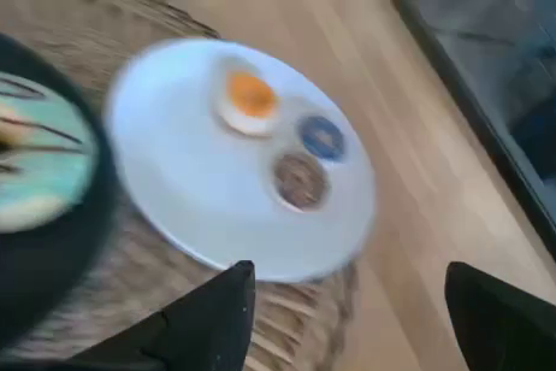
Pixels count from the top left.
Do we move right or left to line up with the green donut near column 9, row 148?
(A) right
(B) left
B
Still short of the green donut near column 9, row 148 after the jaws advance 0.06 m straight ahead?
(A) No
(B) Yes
B
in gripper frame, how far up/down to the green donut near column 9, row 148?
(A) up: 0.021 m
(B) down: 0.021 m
A
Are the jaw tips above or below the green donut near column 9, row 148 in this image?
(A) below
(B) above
A
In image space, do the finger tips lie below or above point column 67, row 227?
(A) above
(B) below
B
